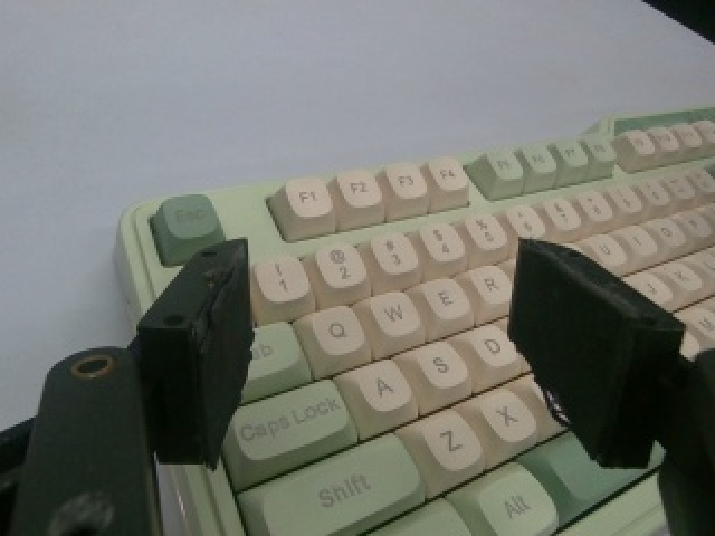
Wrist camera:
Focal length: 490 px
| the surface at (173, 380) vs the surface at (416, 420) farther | surface at (416, 420) |
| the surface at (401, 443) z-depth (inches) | 4.6 |
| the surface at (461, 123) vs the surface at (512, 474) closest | surface at (512, 474) |
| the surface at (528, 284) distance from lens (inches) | 3.8 |
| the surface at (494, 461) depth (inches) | 4.9 |
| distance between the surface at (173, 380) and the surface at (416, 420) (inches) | 3.1 |
